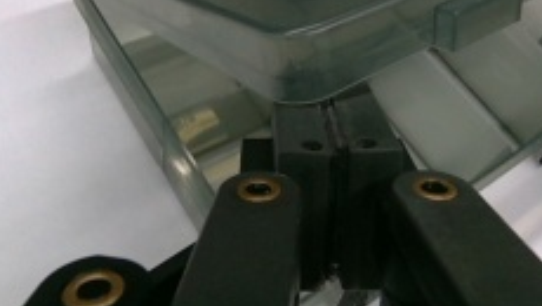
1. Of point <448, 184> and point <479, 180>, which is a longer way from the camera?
point <479, 180>
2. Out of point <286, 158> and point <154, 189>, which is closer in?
point <286, 158>
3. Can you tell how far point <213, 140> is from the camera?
195 millimetres
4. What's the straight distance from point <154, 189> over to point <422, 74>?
108 millimetres
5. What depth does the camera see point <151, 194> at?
182 millimetres
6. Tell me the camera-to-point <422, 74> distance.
190 millimetres
